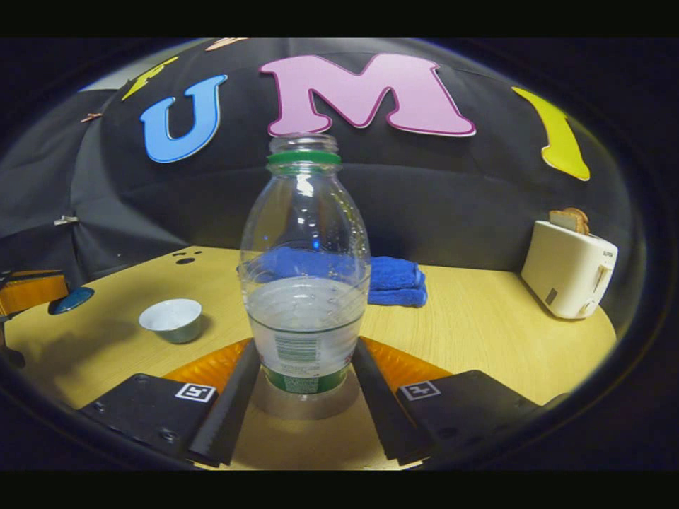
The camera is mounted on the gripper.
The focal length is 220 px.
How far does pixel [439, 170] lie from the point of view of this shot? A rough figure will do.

0.32 m

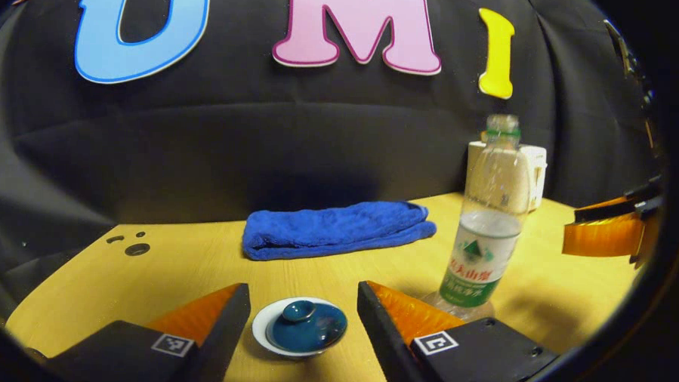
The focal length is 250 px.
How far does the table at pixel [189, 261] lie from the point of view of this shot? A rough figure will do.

0.34 m

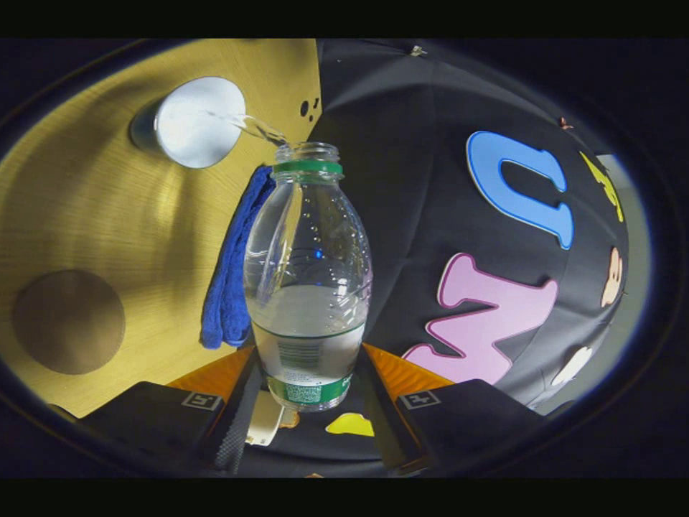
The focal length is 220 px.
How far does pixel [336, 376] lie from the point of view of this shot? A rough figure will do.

0.11 m

